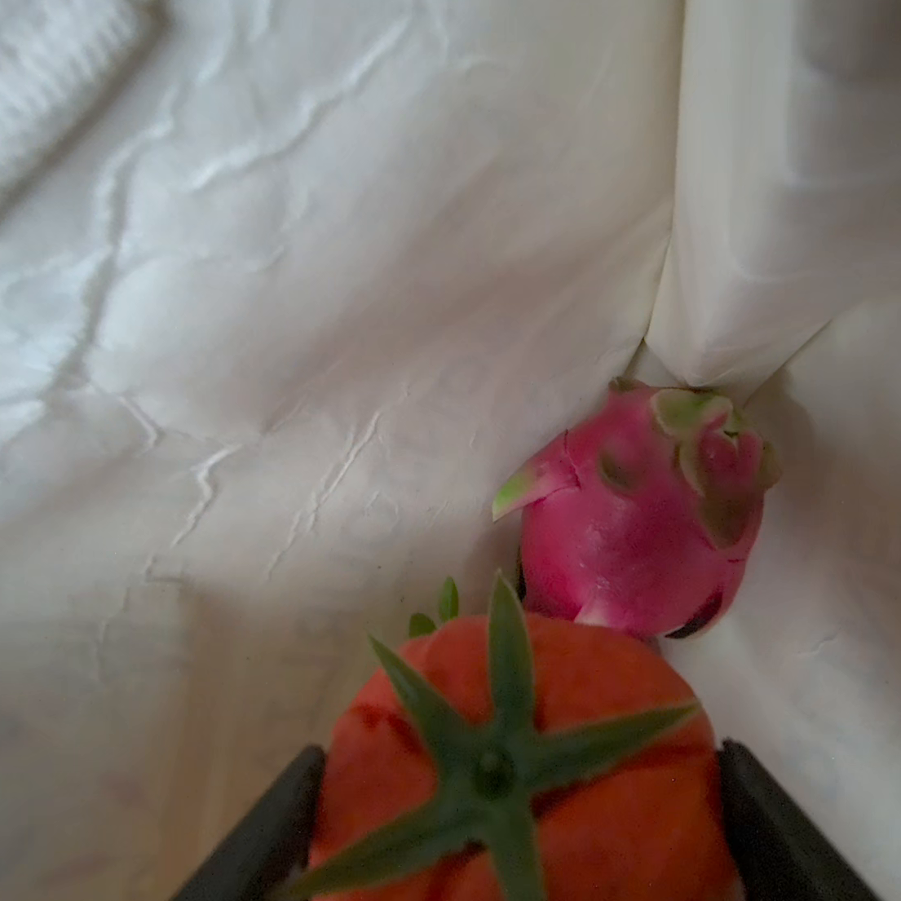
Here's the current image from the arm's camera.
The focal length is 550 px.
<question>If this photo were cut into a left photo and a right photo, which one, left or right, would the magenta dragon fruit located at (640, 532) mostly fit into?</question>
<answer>Right</answer>
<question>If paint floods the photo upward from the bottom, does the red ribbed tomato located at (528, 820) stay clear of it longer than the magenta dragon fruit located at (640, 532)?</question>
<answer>No</answer>
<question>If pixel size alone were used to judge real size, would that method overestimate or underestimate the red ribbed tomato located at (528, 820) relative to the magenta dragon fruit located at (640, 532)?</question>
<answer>Overestimate</answer>
